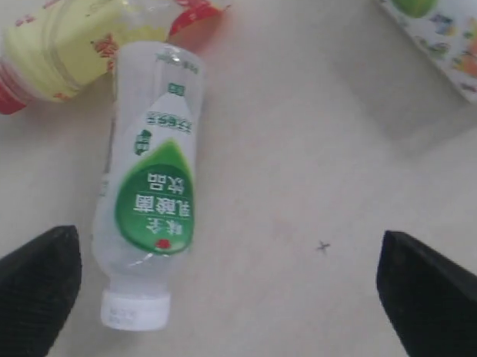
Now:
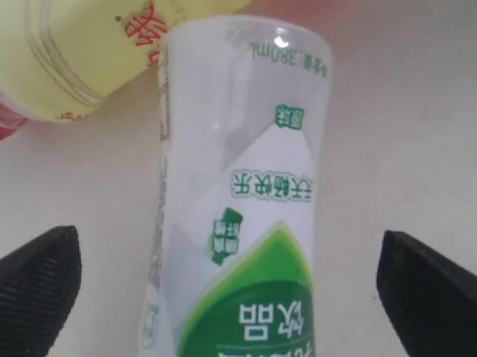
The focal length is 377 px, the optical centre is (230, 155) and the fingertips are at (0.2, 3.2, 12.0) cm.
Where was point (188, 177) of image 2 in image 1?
[125, 116]
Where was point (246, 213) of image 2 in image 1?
[153, 132]
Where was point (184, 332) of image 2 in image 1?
[120, 188]
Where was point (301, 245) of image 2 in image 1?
[183, 151]
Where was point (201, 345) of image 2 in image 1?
[128, 191]
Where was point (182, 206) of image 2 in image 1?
[122, 130]
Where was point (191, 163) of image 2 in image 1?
[127, 109]
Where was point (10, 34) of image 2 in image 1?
[31, 47]
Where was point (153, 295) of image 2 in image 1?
[105, 177]
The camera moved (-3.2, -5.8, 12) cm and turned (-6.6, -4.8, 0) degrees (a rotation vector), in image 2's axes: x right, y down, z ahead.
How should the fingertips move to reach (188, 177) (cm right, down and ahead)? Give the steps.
In image 1: (125, 116)
Lens distortion: small
Without the rotation = (125, 116) rotated by (6.6, 4.8, 0) degrees = (157, 73)
Parallax in y = 73 − 177 = -104 px
Pixels from centre = 73 − 155 = -82 px
Depth = (focal length × move down − pixels from centre × move ahead) ÷ parallax = (377 × (-5.8) − (-82) × 12) ÷ (-104) = (-2186.6 − (-984)) ÷ (-104) = -1202.6 ÷ (-104) = 11.6 cm
Right of the camera = (x − centre x) × depth ÷ focal length = (188 − 230) × 11.6 ÷ 377 = -1.3 cm
Down from the camera = (y − centre y) × depth ÷ focal length = (177 − 155) × 11.6 ÷ 377 = 0.7 cm
Offset = (right, down, depth) − fingertips = (-1.3, 0.7, 11.6) − (0.2, 3.2, 12.0) = (-1.5, -2.5, -0.4) cm
Would closing now pinch that exact spot? no
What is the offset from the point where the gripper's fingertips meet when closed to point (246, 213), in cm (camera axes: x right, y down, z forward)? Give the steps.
In image 1: (153, 132)
Lens distortion: small
Without the rotation = (153, 132) rotated by (6.6, 4.8, 0) degrees = (185, 88)
Parallax in y = 88 − 213 = -125 px
Pixels from centre = 88 − 155 = -67 px
Depth = (focal length × move down − pixels from centre × move ahead) ÷ parallax = (377 × (-5.8) − (-67) × 12) ÷ (-125) = (-2186.6 − (-804)) ÷ (-125) = -1382.6 ÷ (-125) = 11.1 cm
Right of the camera = (x − centre x) × depth ÷ focal length = (246 − 230) × 11.1 ÷ 377 = 0.5 cm
Down from the camera = (y − centre y) × depth ÷ focal length = (213 − 155) × 11.1 ÷ 377 = 1.7 cm
Offset = (right, down, depth) − fingertips = (0.5, 1.7, 11.1) − (0.2, 3.2, 12.0) = (0.3, -1.5, -0.9) cm
Would closing now pinch that exact spot? maybe
